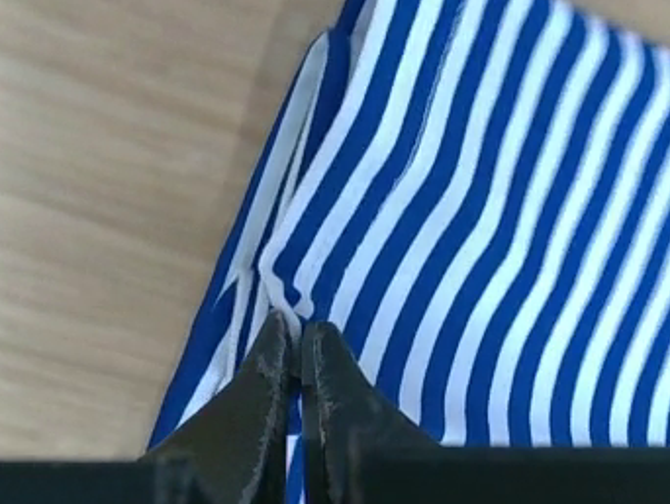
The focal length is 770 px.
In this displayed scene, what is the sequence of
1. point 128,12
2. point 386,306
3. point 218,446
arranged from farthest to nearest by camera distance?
point 386,306 → point 128,12 → point 218,446

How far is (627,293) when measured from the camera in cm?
19.2

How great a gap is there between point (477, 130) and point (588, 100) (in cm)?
2.8

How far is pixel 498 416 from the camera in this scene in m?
0.191

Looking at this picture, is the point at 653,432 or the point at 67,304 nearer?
the point at 67,304

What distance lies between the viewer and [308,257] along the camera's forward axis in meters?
0.175

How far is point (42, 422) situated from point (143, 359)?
0.091 ft

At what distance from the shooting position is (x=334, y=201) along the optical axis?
174 millimetres

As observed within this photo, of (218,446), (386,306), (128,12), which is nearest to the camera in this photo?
(218,446)

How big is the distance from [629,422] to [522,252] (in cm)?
5.6

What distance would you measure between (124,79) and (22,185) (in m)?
0.032

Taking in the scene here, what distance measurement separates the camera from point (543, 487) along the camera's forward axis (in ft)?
0.111

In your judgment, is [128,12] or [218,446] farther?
[128,12]

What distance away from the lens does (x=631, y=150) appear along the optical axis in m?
0.184

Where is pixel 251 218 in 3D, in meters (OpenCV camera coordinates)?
(-0.019, -0.007, 0.173)

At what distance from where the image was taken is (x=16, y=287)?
0.169 meters

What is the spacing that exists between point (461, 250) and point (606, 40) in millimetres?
58

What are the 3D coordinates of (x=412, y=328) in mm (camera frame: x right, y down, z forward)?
(18, 18, 184)

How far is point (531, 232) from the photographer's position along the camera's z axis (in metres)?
0.184

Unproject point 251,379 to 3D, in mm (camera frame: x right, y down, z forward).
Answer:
(-12, 18, 112)

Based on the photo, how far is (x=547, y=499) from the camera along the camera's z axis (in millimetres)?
34
